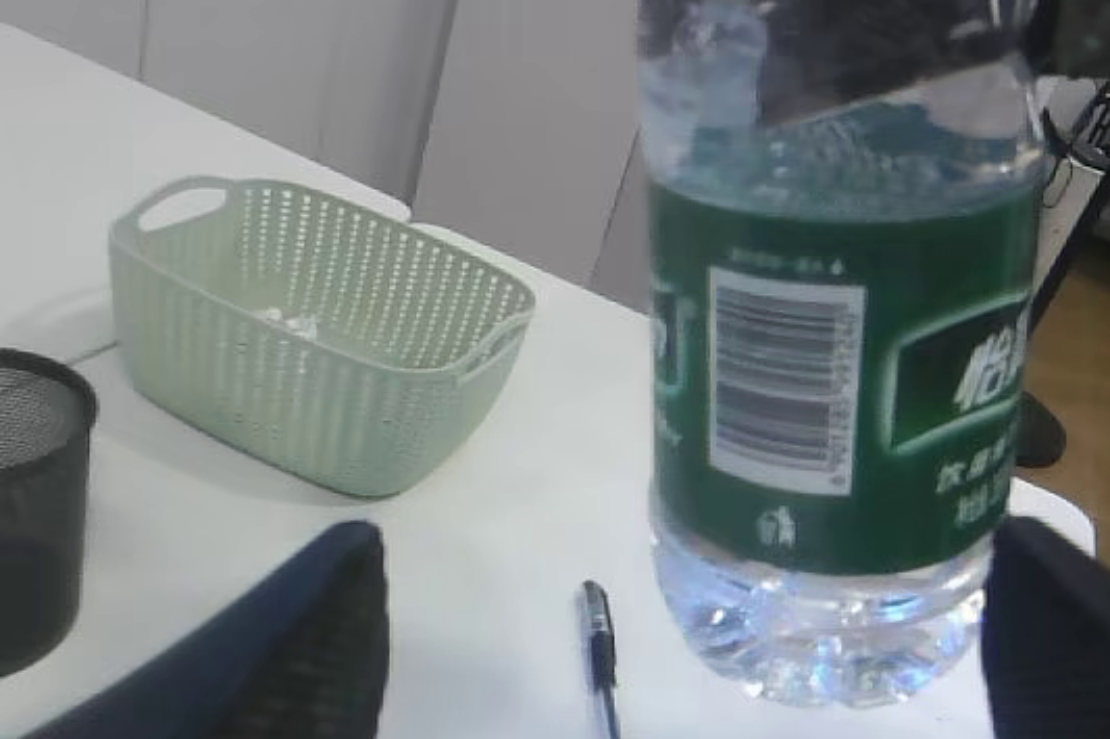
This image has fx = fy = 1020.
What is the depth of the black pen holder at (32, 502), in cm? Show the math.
Actual size ≈ 11.6 cm
Opposite edges: (48, 359), (48, 652)
Size in the image = 652 - 359 = 293 px
Distance from the camera = focal length · actual size / size in the image = 1020 · 11.6 / 293 = 40.4 cm
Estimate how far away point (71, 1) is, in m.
1.158
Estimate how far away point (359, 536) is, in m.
0.112
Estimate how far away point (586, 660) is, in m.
0.492
